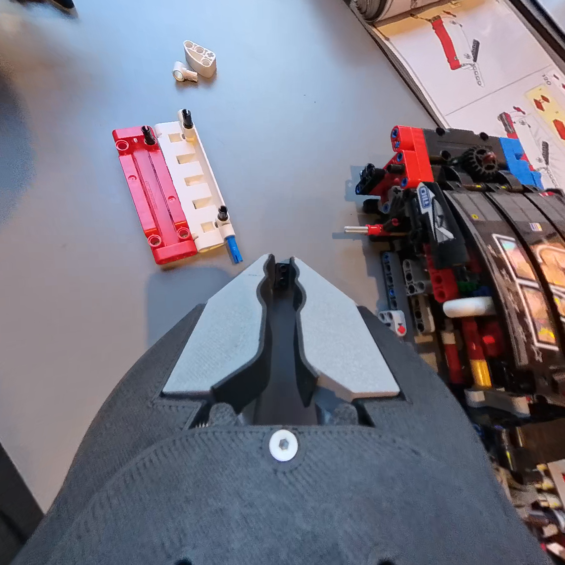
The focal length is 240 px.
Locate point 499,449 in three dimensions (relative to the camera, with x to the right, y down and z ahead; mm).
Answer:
(94, 72, 102)

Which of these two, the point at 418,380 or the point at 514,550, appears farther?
the point at 418,380

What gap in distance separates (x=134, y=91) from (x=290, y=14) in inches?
6.08

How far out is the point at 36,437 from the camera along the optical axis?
0.368 ft

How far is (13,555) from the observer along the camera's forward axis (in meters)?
0.113

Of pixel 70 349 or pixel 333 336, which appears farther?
pixel 70 349

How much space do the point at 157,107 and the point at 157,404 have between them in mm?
189

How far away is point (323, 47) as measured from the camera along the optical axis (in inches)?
8.03

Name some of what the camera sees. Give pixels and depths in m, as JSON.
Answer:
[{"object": "red-and-white panel assembly", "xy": [171, 195], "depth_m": 0.142}, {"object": "blue pin", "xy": [234, 249], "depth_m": 0.137}, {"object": "part-built car model", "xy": [473, 250], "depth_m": 0.105}, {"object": "small black connector", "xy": [282, 274], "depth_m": 0.149}]

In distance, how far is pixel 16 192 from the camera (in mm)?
134

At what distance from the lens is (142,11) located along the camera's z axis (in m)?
0.176

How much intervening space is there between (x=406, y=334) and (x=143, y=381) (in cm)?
14.4

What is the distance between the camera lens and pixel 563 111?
24.4cm

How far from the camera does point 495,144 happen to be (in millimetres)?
148

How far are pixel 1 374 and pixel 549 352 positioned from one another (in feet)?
0.796

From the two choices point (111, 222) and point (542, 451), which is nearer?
point (542, 451)

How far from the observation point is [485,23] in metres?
0.247

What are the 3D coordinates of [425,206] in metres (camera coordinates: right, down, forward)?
(0.073, -0.039, 0.120)
